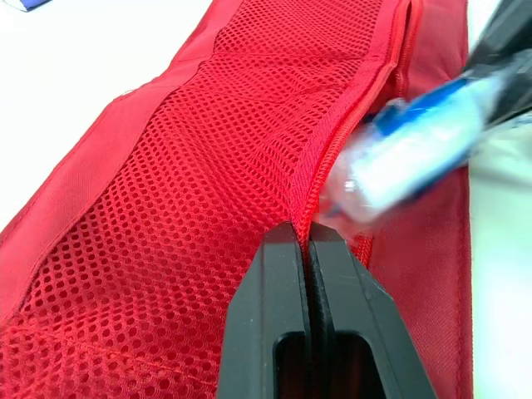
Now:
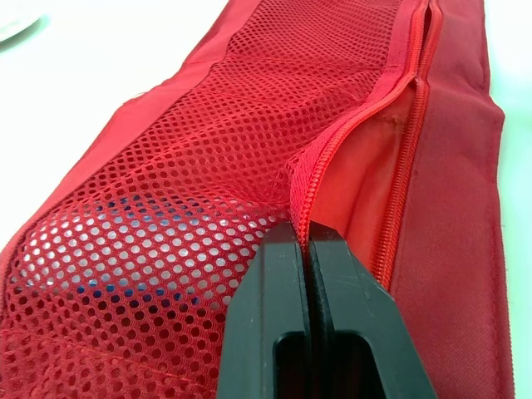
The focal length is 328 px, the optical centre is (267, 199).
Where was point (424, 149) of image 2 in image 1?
hidden
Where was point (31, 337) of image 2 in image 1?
moved
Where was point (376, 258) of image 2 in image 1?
hidden
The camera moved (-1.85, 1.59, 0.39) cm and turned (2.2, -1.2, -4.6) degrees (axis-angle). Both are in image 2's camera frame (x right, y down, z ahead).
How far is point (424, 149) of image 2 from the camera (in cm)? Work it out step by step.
In image 1: hidden, so can't triangulate
Depth ≈ 12.7 cm
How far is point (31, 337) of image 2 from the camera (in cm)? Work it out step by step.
In image 1: it moved, so can't triangulate
Depth ≈ 9.1 cm
